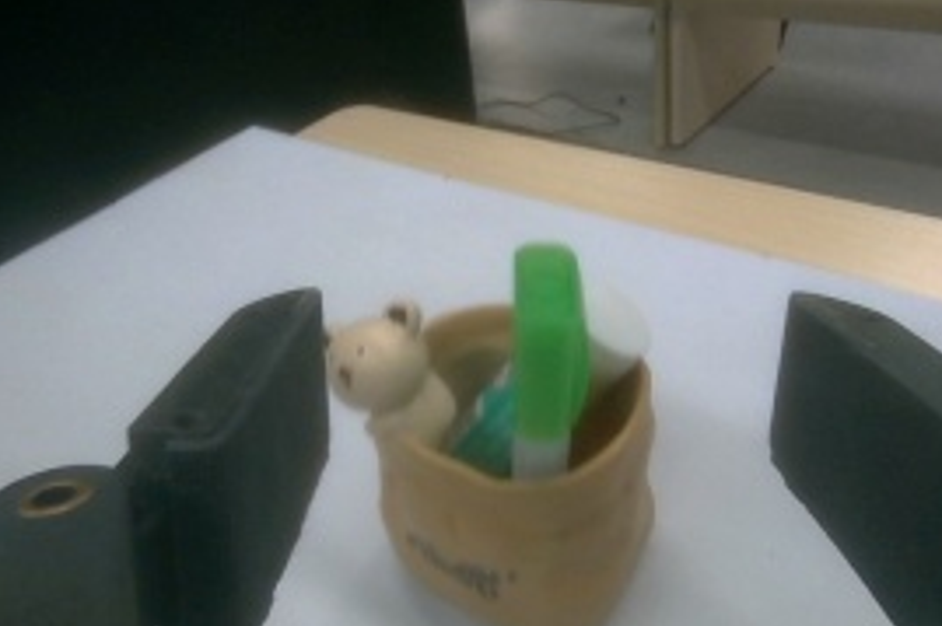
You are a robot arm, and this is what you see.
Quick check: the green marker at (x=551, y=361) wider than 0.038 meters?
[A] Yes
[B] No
B
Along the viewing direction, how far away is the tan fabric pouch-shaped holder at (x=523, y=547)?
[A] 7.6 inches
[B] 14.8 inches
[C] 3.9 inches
A
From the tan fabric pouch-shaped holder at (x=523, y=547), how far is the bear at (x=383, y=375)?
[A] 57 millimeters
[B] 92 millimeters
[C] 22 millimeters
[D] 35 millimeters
A
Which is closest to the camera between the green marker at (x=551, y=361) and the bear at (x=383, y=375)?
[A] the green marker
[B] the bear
A
